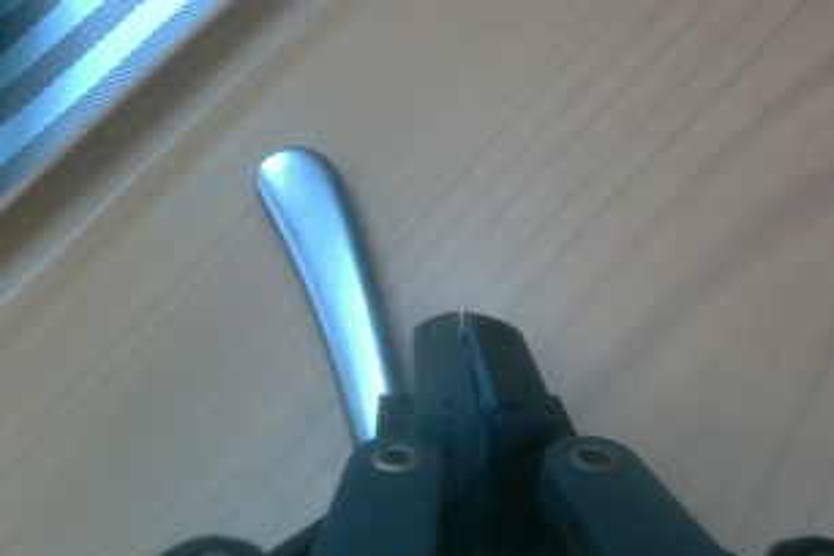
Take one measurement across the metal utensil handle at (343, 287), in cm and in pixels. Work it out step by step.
True span ≈ 1.4 cm
Edges: (309, 301), (370, 277)
Span in pixels = √((370 - 309)² + (301 - 277)²) = 66 px
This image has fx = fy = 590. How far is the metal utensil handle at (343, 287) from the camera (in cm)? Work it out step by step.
Depth = focal length · true span / span in pixels = 590 · 1.4 / 66 = 12.5 cm
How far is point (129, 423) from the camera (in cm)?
12.2
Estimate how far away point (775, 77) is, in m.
0.134
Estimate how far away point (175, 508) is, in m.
0.115
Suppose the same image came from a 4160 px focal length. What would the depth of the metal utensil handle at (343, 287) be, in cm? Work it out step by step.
Depth = focal length · true span / span in pixels = 4160 · 1.4 / 66 = 88.2 cm
